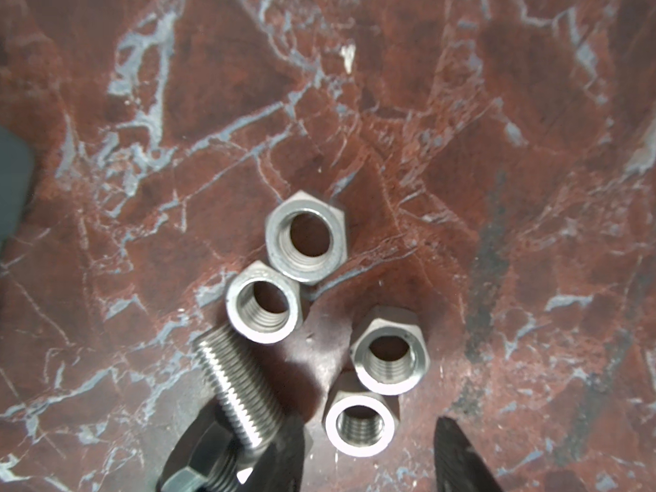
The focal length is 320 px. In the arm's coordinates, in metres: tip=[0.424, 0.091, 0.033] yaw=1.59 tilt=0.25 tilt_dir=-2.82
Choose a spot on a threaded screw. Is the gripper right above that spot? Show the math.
Threaded screw: pixel (241, 395)
Spot straight below the gripper: (364, 403)
Gap right in the image ≈ -0.039 m
Gap up in the image ≈ 0.003 m
Image right, in the arm's axes = (cos(yaw), sin(yaw)) = (cos(1.59), sin(1.59)) = (-0.019, 1.000)
Image up, in the arm's axes = (-sin(yaw), cos(yaw)) = (-1.000, -0.019)
Move = gap right * image right + gap up * image up = -0.039 * (-0.019, 1.000) + 0.003 * (-1.000, -0.019) = (-0.002, -0.039) m
New position = tip + move = (0.424, 0.091) + (-0.002, -0.039) = (0.422, 0.052) m
Distance to move = sqrt((-0.002)^2 + (-0.039)^2) = 0.039 m
Lined up (within 0.02 m)? 0.039 >= 0.02, so no
